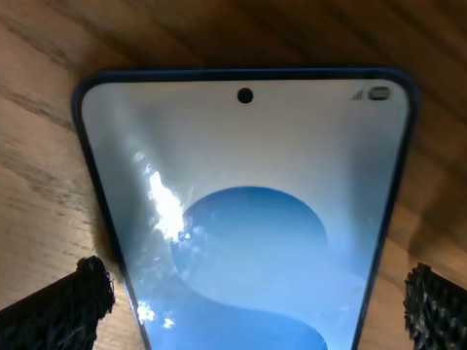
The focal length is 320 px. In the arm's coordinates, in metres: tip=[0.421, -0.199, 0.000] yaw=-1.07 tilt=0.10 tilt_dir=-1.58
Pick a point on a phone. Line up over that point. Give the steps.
Phone: pixel (244, 158)
Where the gripper would land: (252, 273)
Gap right in the picture ≈ -0.002 m
Gap up in the picture ≈ 0.040 m
Picture right, in the arm's axes = (cos(yaw), sin(yaw)) = (cos(-1.07), sin(-1.07)) = (0.480, -0.877)
Picture up, in the arm's axes = (-sin(yaw), cos(yaw)) = (0.877, 0.480)
Move = gap right * picture right + gap up * picture up = -0.002 * (0.480, -0.877) + 0.040 * (0.877, 0.480) = (0.034, 0.021) m
Target = tip + move = (0.421, -0.199) + (0.034, 0.021) = (0.455, -0.178) m
Length of the move = sqrt(0.034^2 + 0.021^2) = 0.040 m
Already lined up (within 0.02 m)? 0.040 >= 0.02, so no
